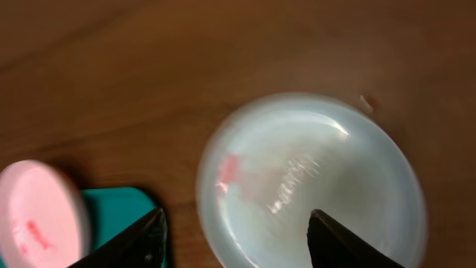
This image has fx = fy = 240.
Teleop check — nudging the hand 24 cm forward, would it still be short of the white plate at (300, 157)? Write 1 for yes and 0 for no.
0

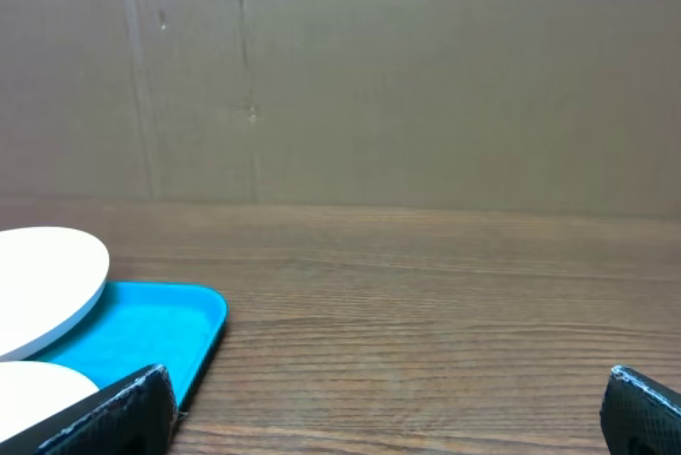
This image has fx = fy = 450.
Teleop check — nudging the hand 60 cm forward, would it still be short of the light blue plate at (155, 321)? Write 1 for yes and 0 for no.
0

